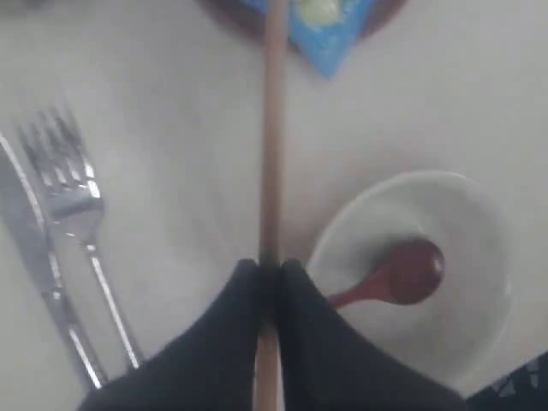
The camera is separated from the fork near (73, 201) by 0.225 m.
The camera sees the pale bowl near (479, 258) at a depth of 0.250 m.
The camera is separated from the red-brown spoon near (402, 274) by 0.246 m.
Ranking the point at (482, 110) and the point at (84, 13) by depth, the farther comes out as the point at (482, 110).
